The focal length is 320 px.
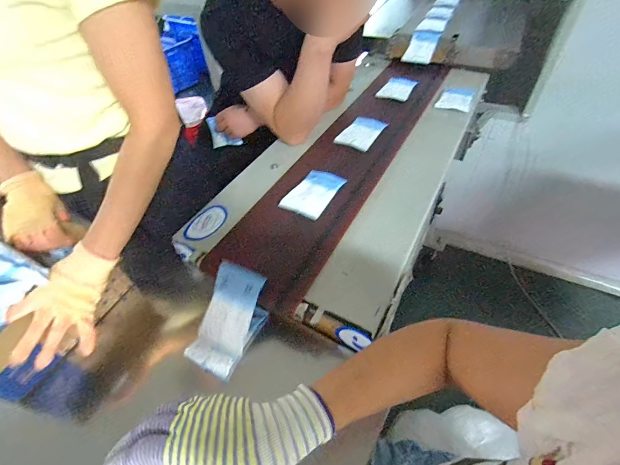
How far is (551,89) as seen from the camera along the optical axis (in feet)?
3.426

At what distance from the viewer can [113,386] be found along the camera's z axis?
619mm

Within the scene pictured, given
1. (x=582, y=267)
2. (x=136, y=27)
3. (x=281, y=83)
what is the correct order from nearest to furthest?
(x=136, y=27)
(x=281, y=83)
(x=582, y=267)

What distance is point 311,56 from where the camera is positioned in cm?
62.3

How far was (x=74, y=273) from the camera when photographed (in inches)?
18.70

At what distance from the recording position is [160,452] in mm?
239

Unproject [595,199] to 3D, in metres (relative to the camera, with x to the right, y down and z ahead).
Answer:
(0.969, -0.112, 1.089)

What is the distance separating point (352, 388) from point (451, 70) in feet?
3.459

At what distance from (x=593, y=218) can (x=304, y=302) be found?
4.054 ft

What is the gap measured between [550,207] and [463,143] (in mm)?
578

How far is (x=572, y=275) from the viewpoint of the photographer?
1531 millimetres

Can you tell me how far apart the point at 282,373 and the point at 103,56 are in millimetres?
903

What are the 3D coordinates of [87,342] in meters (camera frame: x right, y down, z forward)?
(-0.334, 0.165, 0.481)

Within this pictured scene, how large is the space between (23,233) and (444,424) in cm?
80.7

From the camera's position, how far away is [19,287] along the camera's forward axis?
457mm

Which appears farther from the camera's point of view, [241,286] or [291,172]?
[291,172]

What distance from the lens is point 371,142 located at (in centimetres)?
77.2

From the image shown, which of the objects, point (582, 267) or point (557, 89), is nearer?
point (557, 89)

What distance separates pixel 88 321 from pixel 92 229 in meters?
0.142

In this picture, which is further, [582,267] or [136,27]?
[582,267]

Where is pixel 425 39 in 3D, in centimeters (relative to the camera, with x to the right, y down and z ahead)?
(36.9, -61.9, 102.6)

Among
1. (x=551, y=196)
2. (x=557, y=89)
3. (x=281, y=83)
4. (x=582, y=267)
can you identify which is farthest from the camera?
(x=582, y=267)

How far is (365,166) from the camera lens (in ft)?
2.420
